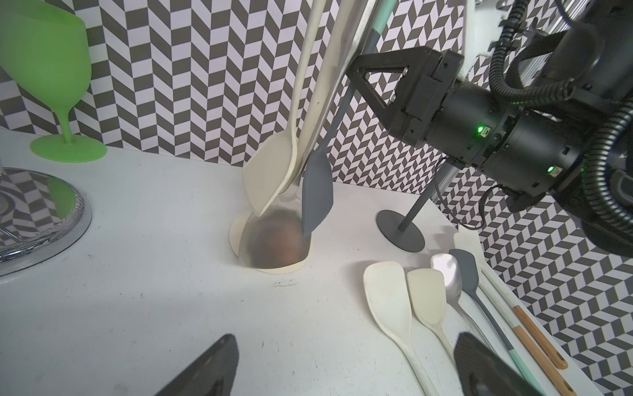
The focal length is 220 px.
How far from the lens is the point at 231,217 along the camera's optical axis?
389 mm

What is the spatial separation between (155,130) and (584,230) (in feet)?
1.923

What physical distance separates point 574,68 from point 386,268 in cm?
30.4

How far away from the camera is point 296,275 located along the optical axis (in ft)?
1.166

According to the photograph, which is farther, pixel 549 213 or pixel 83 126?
pixel 549 213

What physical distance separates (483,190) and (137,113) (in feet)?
3.000

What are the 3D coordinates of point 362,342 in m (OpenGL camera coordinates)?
(0.042, -0.178, -0.319)

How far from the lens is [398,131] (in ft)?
0.633

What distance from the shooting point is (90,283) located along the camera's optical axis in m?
0.245

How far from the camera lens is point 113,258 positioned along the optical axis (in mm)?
271

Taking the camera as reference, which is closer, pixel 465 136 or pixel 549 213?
pixel 465 136

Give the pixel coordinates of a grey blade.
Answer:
(317, 191)

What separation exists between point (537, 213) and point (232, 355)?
0.795m

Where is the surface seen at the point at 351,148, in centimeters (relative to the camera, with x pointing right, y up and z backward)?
(5.3, 15.6, -59.8)

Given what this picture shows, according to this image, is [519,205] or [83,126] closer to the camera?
[519,205]

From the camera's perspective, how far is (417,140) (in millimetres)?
191

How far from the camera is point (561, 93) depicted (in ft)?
0.471

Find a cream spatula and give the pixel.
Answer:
(270, 174)

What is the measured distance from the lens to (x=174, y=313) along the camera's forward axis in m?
0.254
